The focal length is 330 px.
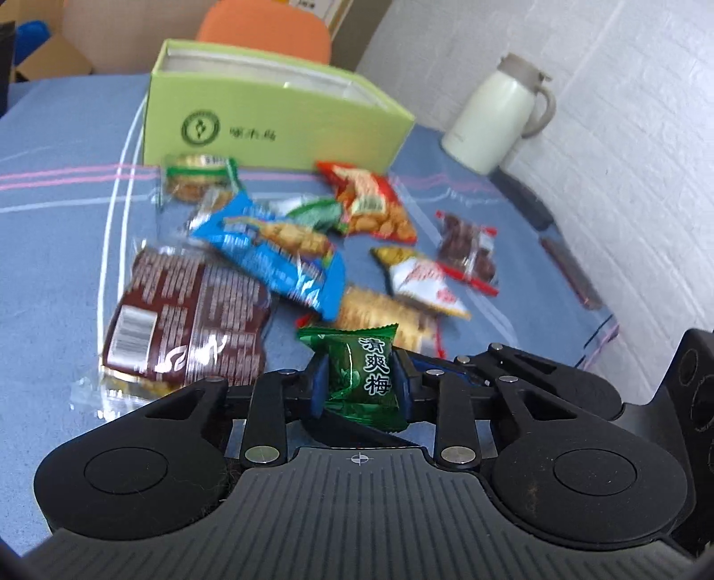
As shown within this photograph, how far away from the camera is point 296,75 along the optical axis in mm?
384

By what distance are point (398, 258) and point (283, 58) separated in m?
0.317

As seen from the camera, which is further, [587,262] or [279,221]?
[587,262]

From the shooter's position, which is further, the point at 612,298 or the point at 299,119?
the point at 612,298

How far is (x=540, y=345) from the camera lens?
1.036ft

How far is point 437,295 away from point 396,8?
3.816 feet

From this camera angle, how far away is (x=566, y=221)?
1.888 feet

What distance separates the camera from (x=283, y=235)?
0.197 metres

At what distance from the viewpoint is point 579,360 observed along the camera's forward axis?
0.336 m

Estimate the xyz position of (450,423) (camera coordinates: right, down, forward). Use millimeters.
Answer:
(21, 35, 74)

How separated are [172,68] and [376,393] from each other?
1.368 feet

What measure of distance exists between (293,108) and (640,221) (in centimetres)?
59.7

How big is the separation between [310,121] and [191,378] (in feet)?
0.842

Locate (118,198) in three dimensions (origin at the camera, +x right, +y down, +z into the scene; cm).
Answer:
(-19.5, -6.5, 20.5)

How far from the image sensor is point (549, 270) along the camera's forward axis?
46.8 centimetres

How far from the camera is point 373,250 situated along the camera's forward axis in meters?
0.291

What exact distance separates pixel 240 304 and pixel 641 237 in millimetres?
644

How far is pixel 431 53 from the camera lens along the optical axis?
0.800m

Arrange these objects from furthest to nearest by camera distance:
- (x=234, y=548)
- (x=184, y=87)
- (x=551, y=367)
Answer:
(x=184, y=87) → (x=551, y=367) → (x=234, y=548)

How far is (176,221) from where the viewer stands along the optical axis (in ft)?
0.725

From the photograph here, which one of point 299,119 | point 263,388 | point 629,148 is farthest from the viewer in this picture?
point 629,148

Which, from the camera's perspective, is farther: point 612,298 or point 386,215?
point 612,298

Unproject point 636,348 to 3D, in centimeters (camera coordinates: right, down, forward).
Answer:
(51.3, 12.8, 46.5)
